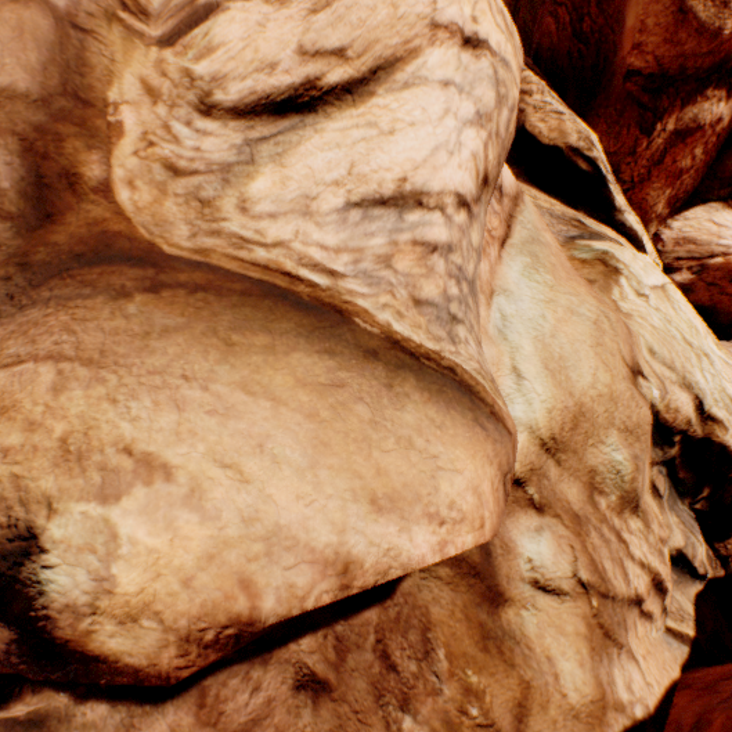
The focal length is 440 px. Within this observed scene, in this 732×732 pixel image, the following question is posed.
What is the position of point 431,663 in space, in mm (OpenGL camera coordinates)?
(718, -3276, -4700)

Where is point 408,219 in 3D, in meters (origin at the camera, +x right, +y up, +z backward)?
(0.42, 1.39, -4.27)

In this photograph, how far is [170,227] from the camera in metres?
4.57

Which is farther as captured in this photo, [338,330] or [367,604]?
[367,604]

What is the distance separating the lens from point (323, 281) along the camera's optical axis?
414cm

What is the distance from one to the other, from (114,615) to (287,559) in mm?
1132

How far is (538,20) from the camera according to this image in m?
15.9

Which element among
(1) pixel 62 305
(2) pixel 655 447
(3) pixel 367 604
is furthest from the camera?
(2) pixel 655 447

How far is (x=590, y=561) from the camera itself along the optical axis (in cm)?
510

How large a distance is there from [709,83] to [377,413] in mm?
13894

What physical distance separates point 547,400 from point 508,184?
3.30 meters

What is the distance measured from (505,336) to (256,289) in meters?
3.15

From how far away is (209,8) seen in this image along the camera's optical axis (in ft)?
18.4

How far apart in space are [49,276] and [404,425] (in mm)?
3585

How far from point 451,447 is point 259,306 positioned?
2.01 metres

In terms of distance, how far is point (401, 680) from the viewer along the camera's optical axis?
4.73 metres

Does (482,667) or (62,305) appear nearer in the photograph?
(62,305)

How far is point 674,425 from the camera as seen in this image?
6.99m

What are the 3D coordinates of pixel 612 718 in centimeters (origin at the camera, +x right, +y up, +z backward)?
(280, -402, -477)

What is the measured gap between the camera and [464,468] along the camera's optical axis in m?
3.39

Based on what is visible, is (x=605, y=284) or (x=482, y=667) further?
(x=605, y=284)

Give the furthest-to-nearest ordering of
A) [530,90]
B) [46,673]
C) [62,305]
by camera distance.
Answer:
1. [530,90]
2. [62,305]
3. [46,673]

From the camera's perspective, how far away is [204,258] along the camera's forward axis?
4243 millimetres
